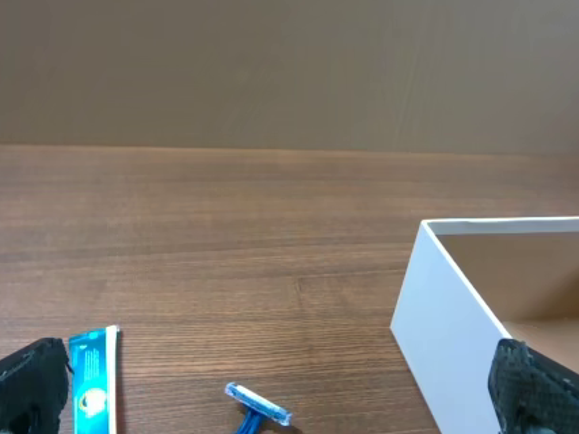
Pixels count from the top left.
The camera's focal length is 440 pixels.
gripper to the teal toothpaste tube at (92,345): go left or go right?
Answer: left
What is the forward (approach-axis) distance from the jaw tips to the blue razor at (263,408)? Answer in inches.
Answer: 4 in
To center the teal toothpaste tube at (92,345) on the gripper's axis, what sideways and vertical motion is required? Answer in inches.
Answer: left 5 in, down 6 in
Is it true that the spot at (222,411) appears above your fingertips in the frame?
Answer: no
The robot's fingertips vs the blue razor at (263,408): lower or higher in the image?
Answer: higher
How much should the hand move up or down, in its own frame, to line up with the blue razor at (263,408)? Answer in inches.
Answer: down 6 in
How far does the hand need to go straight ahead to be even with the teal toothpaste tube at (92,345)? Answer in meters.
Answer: 0.15 m
